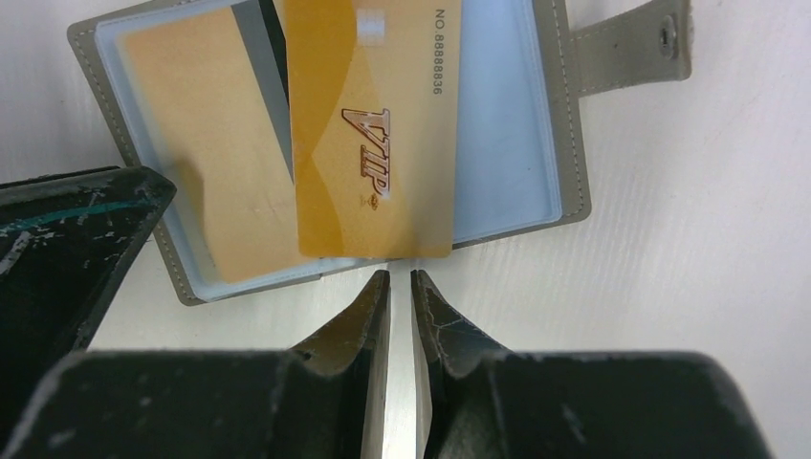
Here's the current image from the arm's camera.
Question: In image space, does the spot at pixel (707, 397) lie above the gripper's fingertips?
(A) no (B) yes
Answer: (A) no

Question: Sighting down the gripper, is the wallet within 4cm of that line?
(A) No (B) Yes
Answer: (A) No

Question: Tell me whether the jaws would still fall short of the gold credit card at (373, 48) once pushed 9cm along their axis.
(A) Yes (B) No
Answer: (B) No

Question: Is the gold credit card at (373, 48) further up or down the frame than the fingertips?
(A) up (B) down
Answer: (A) up

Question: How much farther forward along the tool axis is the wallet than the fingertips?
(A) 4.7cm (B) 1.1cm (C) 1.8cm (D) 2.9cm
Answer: (A) 4.7cm

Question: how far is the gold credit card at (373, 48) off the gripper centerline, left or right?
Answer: 0.8cm left.

